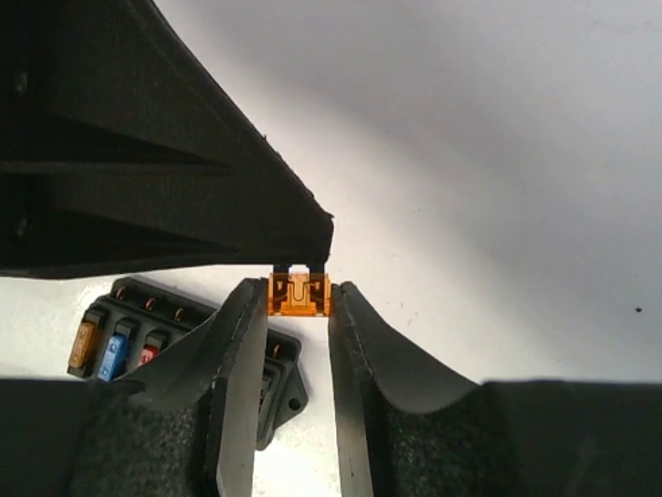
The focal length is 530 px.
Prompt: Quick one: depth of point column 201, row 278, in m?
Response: 0.257 m

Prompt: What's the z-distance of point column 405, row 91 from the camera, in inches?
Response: 9.4 in

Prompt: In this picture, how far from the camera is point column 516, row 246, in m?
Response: 0.234 m

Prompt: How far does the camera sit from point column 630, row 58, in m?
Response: 0.225 m

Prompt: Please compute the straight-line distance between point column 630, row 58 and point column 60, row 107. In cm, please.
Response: 22.3 cm

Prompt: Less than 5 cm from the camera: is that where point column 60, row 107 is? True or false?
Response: false

